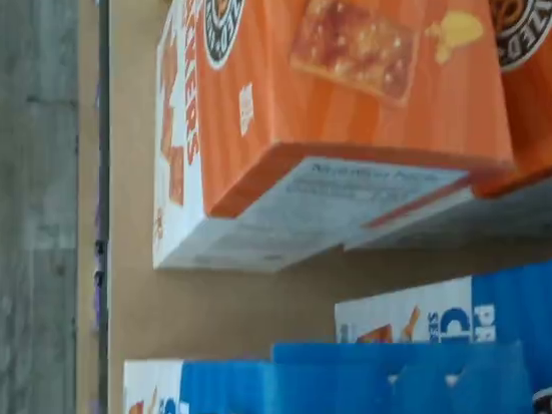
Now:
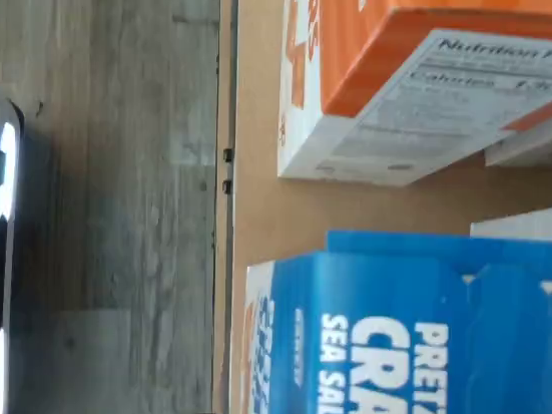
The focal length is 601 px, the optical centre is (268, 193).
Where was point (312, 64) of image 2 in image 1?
[191, 168]
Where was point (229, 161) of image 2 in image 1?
[102, 253]
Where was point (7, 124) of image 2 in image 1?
out of view
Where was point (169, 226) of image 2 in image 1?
[23, 315]
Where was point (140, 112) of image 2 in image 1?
out of view
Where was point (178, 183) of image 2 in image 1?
[33, 269]
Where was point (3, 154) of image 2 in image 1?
out of view
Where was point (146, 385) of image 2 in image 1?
out of view
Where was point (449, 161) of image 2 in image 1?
[315, 251]
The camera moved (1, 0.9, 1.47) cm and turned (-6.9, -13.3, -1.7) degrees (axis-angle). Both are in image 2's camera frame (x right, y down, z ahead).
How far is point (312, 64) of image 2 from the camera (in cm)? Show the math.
Match in image 1: (191, 168)
Lens distortion: small
With the camera's turn undone = (191, 168) rotated by (6.9, 13.3, 1.7) degrees = (333, 94)
Disparity in y = 94 - 64 = 30 px
Pixels from centre = 94 - 193 = -99 px
Depth = (focal length · move down - pixels from centre · move ahead) / disparity = (601 · 0.9 - (-99) · 1.47) / 30 = (540.9 - (-145.53)) / 30 = 686.43 / 30 = 22.9 cm
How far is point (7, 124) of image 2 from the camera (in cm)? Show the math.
Match in image 1: out of view, so can't triangulate
Estimated depth ≈ 73.0 cm
